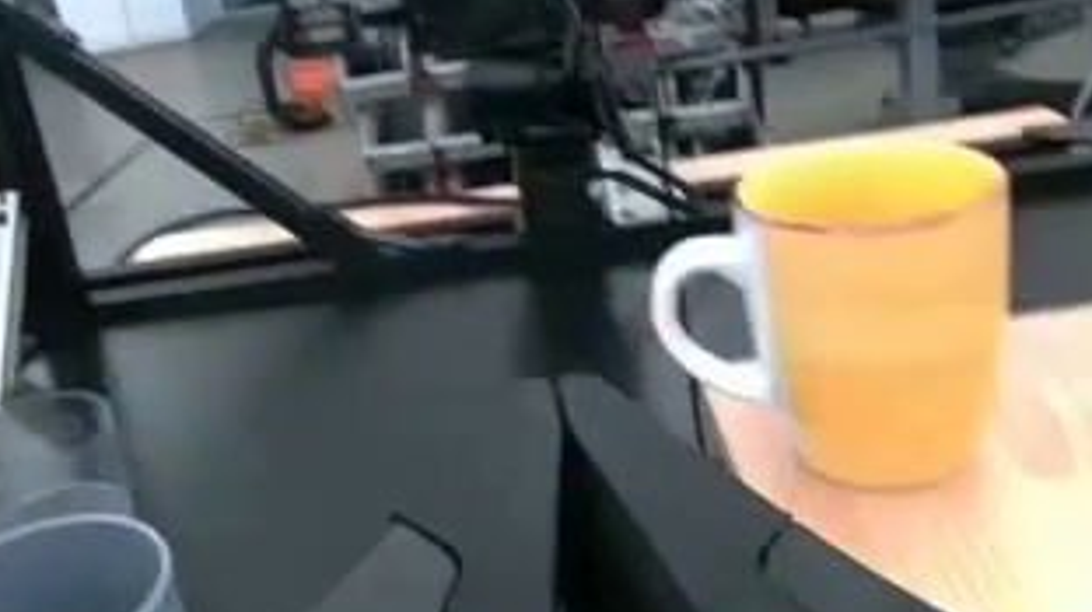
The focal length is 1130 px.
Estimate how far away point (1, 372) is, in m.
0.70
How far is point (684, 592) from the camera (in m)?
0.07
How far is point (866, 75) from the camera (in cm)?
324.5
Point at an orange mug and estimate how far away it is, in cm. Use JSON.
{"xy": [880, 309], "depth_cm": 34.9}
